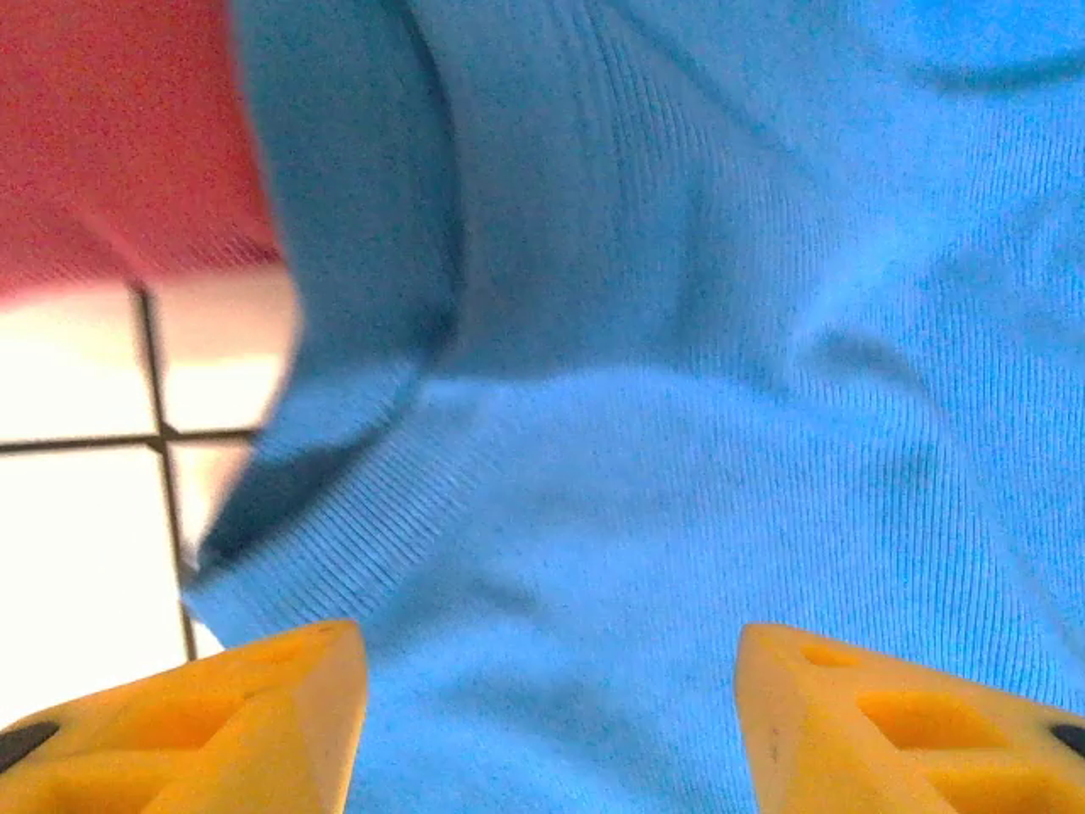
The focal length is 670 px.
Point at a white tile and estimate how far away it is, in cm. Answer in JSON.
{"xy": [73, 382], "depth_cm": 14.0}
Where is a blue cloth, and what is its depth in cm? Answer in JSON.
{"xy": [695, 295], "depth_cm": 14.7}
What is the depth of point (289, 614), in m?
0.150
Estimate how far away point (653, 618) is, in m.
0.157
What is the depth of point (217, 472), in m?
0.145
